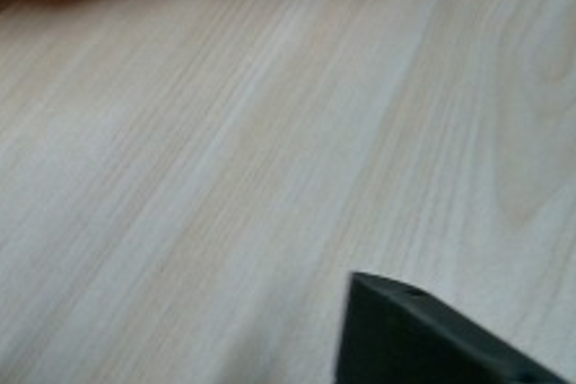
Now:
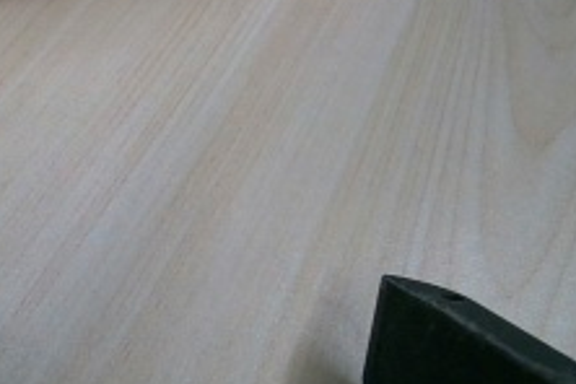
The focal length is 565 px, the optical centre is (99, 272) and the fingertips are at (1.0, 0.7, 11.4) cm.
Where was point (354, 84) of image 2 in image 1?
[344, 148]
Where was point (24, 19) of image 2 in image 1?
[24, 66]
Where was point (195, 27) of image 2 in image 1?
[193, 80]
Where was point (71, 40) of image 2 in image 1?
[69, 91]
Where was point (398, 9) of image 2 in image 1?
[394, 66]
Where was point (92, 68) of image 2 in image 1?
[88, 123]
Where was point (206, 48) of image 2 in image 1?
[201, 104]
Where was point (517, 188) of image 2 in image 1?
[494, 265]
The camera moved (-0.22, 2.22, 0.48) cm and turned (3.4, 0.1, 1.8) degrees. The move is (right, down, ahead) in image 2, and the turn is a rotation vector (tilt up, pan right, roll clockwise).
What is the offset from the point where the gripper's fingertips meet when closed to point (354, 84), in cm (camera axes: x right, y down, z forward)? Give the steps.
Same point in image 1: (344, 148)
Lens distortion: small
Without the rotation = (344, 148) rotated by (-3.4, -0.1, -1.8) degrees = (337, 175)
Parallax in y = 175 − 84 = 91 px
Pixels from centre = 175 − 272 = -97 px
Depth = (focal length × move down − pixels from centre × move ahead) / parallax = (565 × 2.22 − (-97) × 0.48) / 91 = (1254.3 − (-46.56)) / 91 = 1300.86 / 91 = 14.3 cm
Right of the camera = (x − centre x) × depth / focal length = (354 − 99) × 14.3 / 565 = 6.5 cm
Down from the camera = (y − centre y) × depth / focal length = (84 − 272) × 14.3 / 565 = -4.8 cm
Offset = (right, down, depth) − fingertips = (6.5, -4.8, 14.3) − (1.0, 0.7, 11.4) = (5.5, -5.5, 2.9) cm
Between the fingers? no
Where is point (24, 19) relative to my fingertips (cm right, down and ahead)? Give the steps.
Same point in image 1: (24, 66)
Lens distortion: small
Without the rotation = (24, 66) rotated by (-3.4, -0.1, -1.8) degrees = (19, 106)
Parallax in y = 106 − 19 = 87 px
Pixels from centre = 106 − 272 = -166 px
Depth = (focal length × move down − pixels from centre × move ahead) / parallax = (565 × 2.22 − (-166) × 0.48) / 87 = (1254.3 − (-79.68)) / 87 = 1333.98 / 87 = 15.3 cm
Right of the camera = (x − centre x) × depth / focal length = (24 − 99) × 15.3 / 565 = -2.0 cm
Down from the camera = (y − centre y) × depth / focal length = (19 − 272) × 15.3 / 565 = -6.9 cm
Offset = (right, down, depth) − fingertips = (-2.0, -6.9, 15.3) − (1.0, 0.7, 11.4) = (-3.0, -7.6, 3.9) cm
Between the fingers? no
